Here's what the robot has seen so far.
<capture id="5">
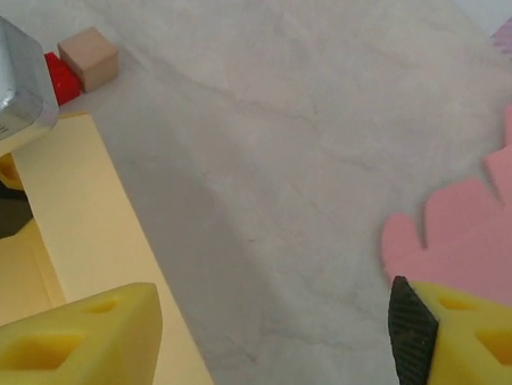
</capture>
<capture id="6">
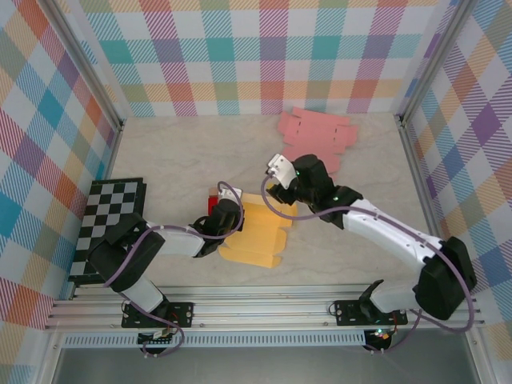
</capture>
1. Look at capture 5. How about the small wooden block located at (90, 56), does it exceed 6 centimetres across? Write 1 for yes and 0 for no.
0
